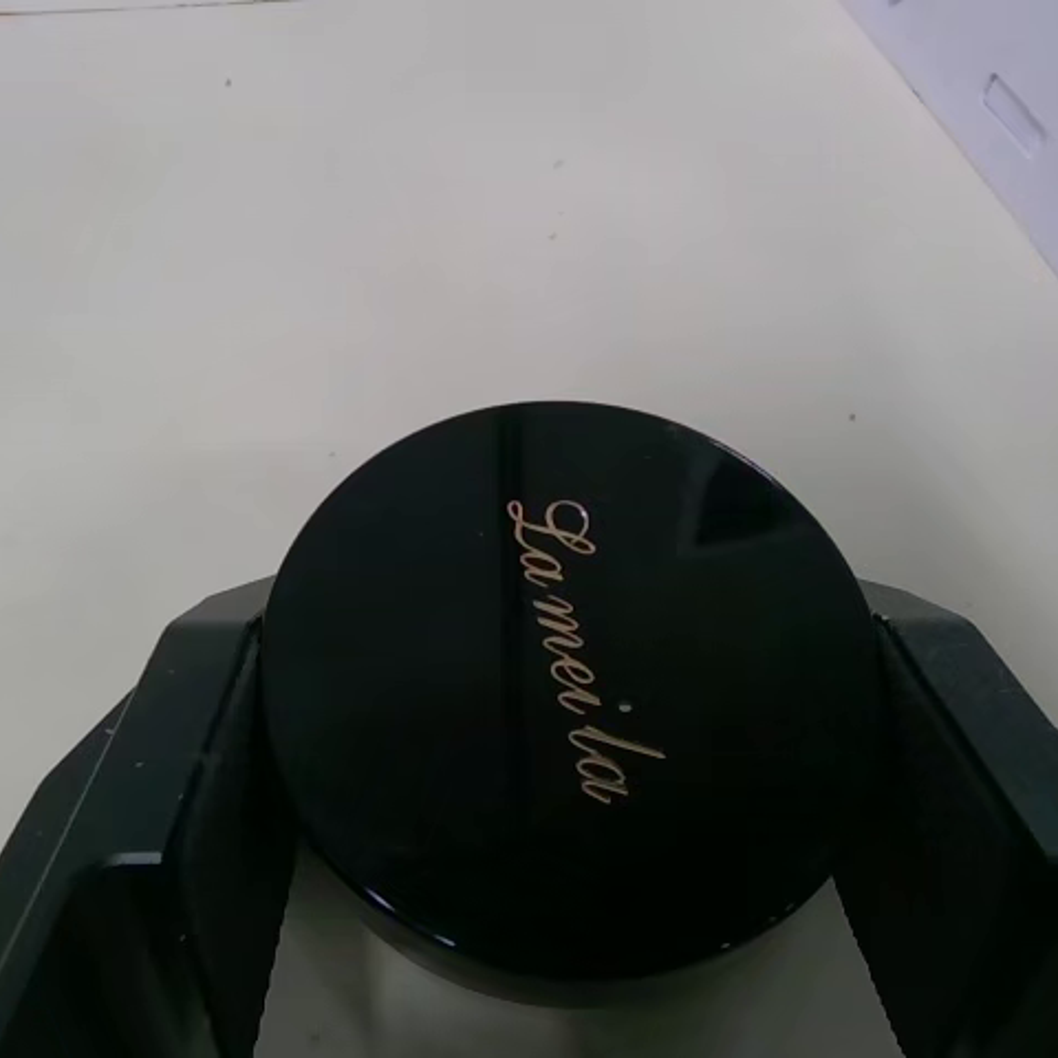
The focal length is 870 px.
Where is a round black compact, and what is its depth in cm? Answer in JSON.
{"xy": [569, 651], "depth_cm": 7.1}
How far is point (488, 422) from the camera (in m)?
0.084
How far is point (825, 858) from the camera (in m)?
0.064
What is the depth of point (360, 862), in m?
0.064
